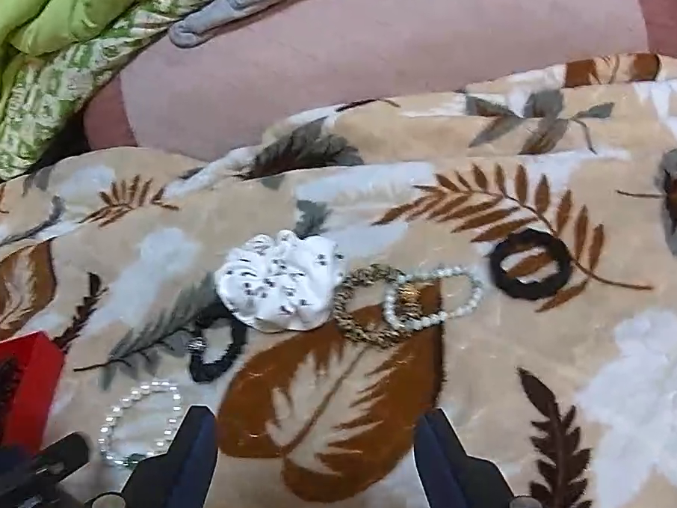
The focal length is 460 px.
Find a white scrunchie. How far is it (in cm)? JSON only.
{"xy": [279, 284], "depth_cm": 28.6}
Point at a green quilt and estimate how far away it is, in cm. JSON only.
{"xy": [51, 11], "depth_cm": 44.1}
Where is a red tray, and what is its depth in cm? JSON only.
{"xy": [38, 359], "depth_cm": 32.6}
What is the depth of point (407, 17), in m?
0.414
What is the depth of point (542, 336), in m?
0.246
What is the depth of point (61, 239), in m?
0.417
